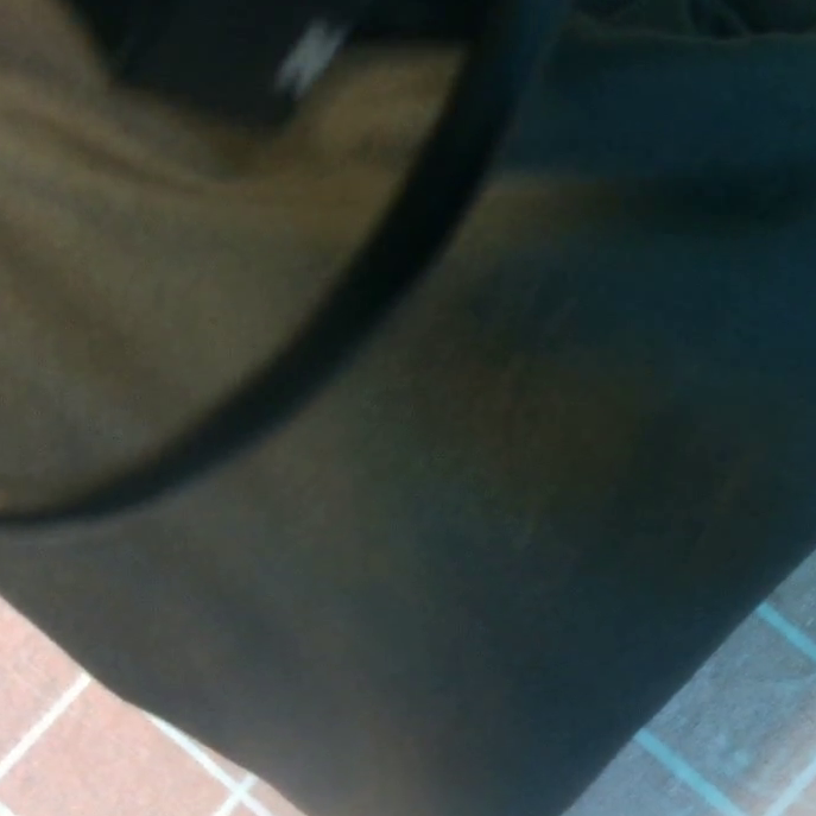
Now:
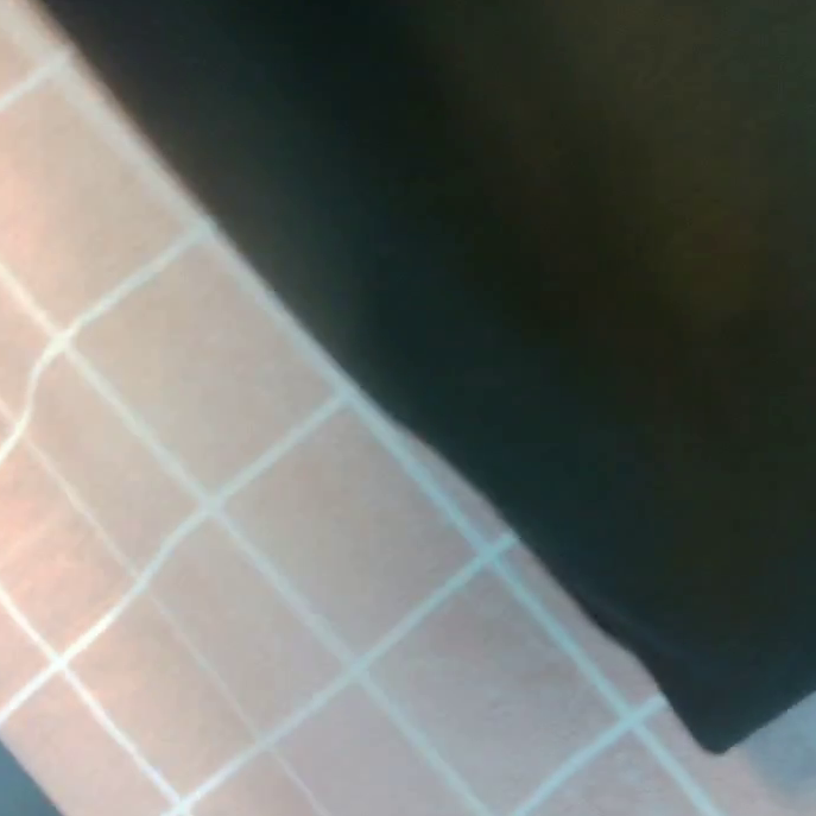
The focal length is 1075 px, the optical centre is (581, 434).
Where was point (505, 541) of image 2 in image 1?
[249, 778]
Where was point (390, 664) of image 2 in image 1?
out of view
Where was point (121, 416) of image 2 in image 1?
out of view
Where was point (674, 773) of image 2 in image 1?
out of view
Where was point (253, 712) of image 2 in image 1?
out of view
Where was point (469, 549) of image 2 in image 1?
[217, 792]
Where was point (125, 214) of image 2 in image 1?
out of view
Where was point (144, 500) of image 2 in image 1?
out of view
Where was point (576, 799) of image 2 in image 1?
out of view
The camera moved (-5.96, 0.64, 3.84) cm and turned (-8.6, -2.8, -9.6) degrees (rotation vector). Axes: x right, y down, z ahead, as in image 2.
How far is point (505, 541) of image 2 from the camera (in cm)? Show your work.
Same point in image 1: (249, 778)
Lens distortion: small
With the camera's turn undone = (249, 778) rotated by (8.6, 2.8, 9.6) degrees = (278, 552)
Disparity in x = 278 − 505 = -227 px
Pixels from centre = 278 − 581 = -303 px
Depth = (focal length × move right − pixels from centre × move ahead) / disparity = (1075 × (-5.96) − (-303) × 3.84) / (-227) = (-6407 − (-1163.52)) / (-227) = -5243.48 / (-227) = 23.1 cm
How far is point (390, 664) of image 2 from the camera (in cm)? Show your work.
Same point in image 1: out of view, so can't triangulate
Estimated depth ≈ 24.3 cm
